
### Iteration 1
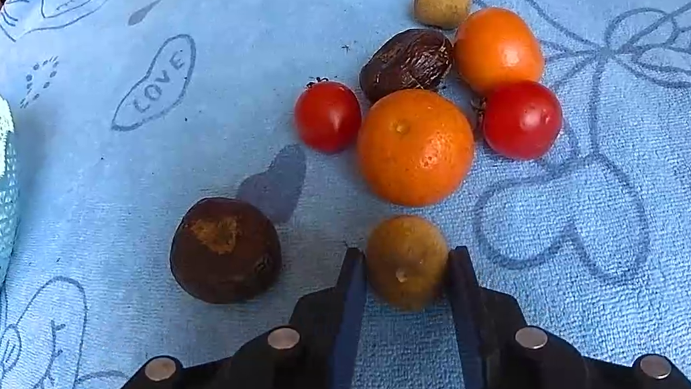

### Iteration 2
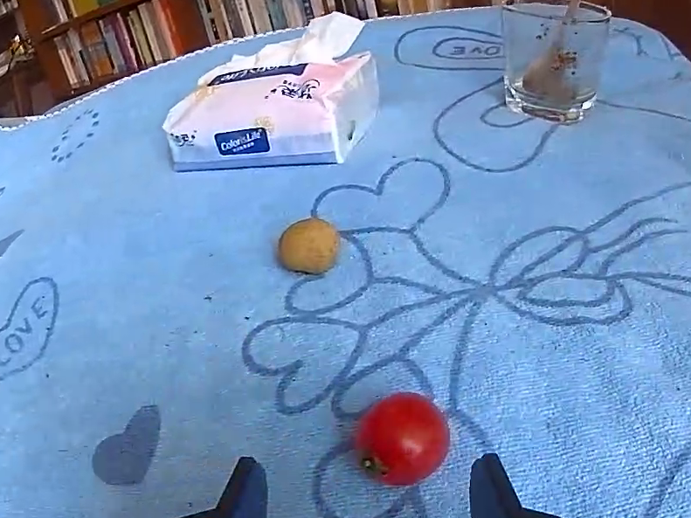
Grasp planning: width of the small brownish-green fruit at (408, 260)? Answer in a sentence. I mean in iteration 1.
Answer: The span of the small brownish-green fruit at (408, 260) from edge to edge is 23 millimetres.
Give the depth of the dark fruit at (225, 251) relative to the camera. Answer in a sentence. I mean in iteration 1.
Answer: The dark fruit at (225, 251) lies at roughly 123 millimetres from the camera.
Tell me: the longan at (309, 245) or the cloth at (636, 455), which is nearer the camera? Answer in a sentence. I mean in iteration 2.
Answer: Between the longan at (309, 245) and the cloth at (636, 455), the one more in the foreground is the cloth.
